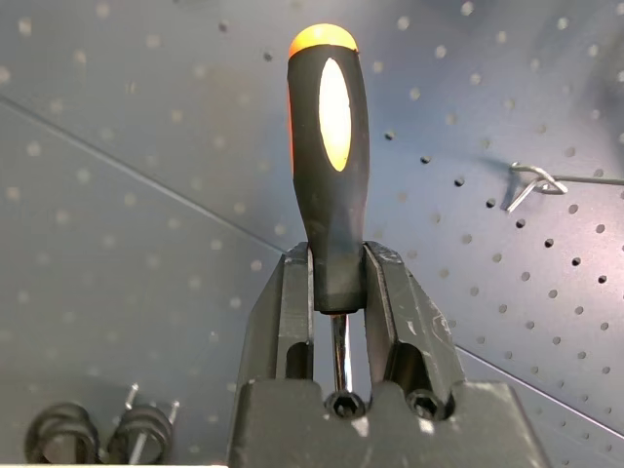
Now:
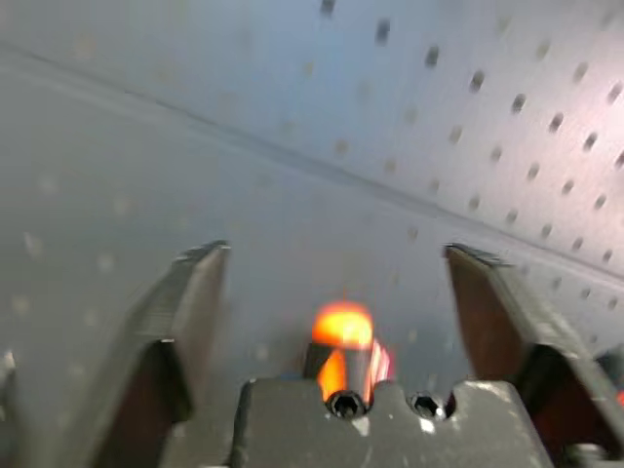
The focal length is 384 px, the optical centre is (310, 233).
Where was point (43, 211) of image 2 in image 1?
[223, 317]
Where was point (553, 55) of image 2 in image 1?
[579, 267]
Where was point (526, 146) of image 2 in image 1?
[549, 324]
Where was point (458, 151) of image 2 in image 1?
[498, 321]
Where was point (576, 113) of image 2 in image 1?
[591, 307]
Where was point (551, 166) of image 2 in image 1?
[565, 340]
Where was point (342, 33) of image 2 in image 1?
[437, 239]
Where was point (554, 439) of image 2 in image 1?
on the gripper
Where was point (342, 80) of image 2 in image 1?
[430, 266]
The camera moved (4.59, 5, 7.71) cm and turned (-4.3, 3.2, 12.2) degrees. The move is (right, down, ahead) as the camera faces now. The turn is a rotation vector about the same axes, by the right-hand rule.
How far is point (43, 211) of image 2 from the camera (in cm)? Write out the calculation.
Match in image 1: (223, 317)
Lens distortion: small
Corrected for the turn = (223, 317) rotated by (4.3, -3.2, -12.2) degrees = (219, 307)
Shift in x = 219 − 43 = 176 px
Pixels from centre = 219 − 310 = -91 px
Depth = (focal length × move right − pixels from centre × move ahead) / shift = (384 × 4.59 − (-91) × 7.71) / 176 = (1762.56 − (-701.61)) / 176 = 2464.17 / 176 = 14.0 cm
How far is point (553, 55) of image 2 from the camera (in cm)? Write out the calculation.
Match in image 1: (579, 267)
Lens distortion: small
Corrected for the turn = (579, 267) rotated by (4.3, -3.2, -12.2) degrees = (547, 184)
Shift in y = 184 − 55 = 129 px
Pixels from centre = 184 − 233 = -49 px
Depth = (focal length × move down − pixels from centre × move ahead) / shift = (384 × 5 − (-49) × 7.71) / 129 = (1920 − (-377.79)) / 129 = 2297.79 / 129 = 17.8 cm
